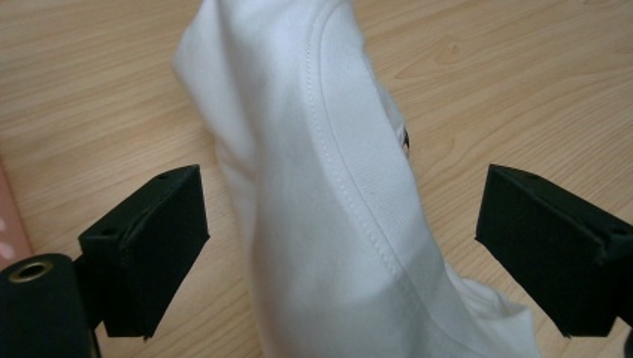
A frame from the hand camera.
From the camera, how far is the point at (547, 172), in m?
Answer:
Approximately 0.219 metres.
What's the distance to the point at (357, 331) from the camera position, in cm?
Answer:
Looks like 8.6 centimetres.
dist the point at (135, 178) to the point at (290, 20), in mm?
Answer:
Just about 131 millimetres.
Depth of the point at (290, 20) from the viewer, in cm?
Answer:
Somewhere near 11.6 centimetres.
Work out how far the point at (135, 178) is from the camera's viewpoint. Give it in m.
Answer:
It's roughly 0.185 metres from the lens.
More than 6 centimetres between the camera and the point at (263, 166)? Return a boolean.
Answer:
true
